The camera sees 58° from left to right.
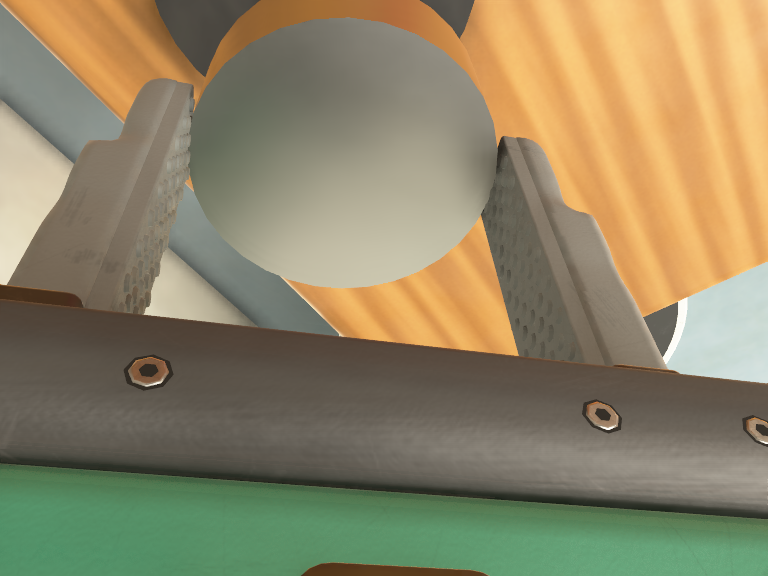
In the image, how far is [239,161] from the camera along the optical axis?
0.154 meters

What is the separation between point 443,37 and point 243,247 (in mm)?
68

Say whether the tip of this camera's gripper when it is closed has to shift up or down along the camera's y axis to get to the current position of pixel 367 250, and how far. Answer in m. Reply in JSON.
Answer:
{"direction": "down", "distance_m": 0.023}

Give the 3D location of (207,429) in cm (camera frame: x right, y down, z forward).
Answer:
(-1.7, 1.4, 6.7)

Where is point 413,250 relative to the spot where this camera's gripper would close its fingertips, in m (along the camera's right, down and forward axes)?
(0.016, 0.023, 0.012)

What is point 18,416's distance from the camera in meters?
0.064

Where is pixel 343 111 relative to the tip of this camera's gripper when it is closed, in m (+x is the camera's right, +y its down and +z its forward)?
(0.000, -0.005, -0.014)

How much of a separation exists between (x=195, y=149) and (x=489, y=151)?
6.5 cm

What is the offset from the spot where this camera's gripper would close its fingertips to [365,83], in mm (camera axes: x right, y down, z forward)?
(5, -10, -18)

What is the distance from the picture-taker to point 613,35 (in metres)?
0.331

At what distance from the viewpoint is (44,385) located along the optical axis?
0.221ft

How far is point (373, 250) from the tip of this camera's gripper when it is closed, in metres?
0.027

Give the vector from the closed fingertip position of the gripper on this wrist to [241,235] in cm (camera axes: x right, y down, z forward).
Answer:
(-2.6, 2.0, 0.6)

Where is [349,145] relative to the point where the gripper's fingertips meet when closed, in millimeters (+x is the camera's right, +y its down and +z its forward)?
(1, 1, -8)

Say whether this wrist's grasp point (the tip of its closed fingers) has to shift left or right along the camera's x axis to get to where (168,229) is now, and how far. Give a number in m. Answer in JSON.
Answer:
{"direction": "left", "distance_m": 0.034}

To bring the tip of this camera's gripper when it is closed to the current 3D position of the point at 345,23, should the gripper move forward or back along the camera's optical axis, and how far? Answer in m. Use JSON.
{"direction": "back", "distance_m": 0.026}

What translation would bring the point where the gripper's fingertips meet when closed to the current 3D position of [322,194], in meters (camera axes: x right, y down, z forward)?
(-0.006, 0.011, 0.000)

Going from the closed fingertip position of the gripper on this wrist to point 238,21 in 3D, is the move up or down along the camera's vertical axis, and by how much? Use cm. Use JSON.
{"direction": "up", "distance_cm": 2.8}

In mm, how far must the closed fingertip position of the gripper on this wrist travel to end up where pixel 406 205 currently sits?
20

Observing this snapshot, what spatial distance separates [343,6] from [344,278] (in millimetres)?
67
